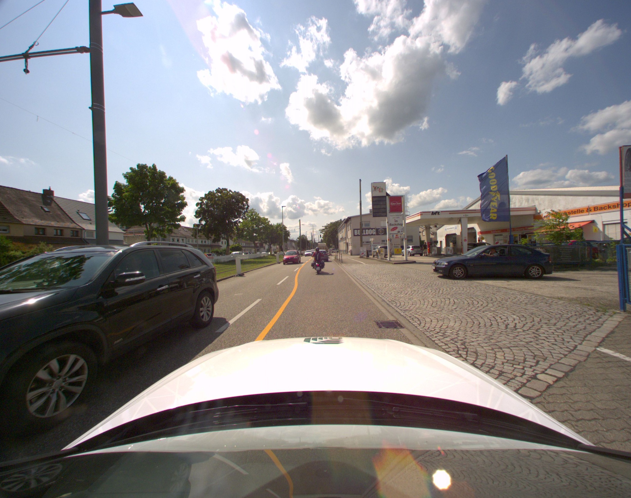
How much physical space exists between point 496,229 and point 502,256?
26006 millimetres

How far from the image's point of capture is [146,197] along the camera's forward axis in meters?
19.7

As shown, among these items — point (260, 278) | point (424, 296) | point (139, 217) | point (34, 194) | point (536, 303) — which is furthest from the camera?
point (34, 194)

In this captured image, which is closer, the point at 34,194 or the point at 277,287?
the point at 277,287

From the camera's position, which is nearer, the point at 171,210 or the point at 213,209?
the point at 171,210

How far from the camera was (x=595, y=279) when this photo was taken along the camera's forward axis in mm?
8724

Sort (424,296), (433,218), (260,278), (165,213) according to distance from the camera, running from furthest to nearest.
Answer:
(433,218)
(165,213)
(260,278)
(424,296)

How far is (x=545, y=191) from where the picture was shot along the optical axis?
2358 cm

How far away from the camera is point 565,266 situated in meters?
12.4

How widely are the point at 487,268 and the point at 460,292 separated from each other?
366 cm

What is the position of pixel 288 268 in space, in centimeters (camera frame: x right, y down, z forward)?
(-259, 167, 1923)

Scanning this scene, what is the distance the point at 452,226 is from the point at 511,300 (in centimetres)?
3948

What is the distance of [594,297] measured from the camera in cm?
593

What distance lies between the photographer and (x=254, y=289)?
948 cm

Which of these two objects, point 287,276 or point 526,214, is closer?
point 287,276

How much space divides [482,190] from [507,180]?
1196mm

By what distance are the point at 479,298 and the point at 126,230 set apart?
183 feet

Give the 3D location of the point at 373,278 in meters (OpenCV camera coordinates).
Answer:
(2.58, 1.47, 11.37)

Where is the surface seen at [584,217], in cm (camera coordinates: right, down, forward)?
(2262, -260, 2021)

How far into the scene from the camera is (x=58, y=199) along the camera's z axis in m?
33.9

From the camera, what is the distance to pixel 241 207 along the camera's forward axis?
127 ft

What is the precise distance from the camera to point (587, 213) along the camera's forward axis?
65.3 feet

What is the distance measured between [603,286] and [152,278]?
38.9 feet
